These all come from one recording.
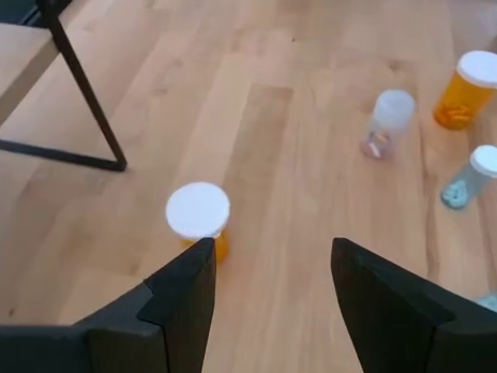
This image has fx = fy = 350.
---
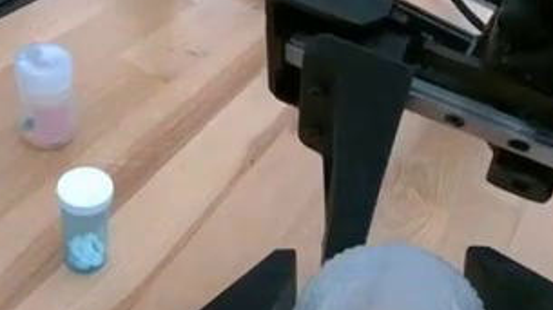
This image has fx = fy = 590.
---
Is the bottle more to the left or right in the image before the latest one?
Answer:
right
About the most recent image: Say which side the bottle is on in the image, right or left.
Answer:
left
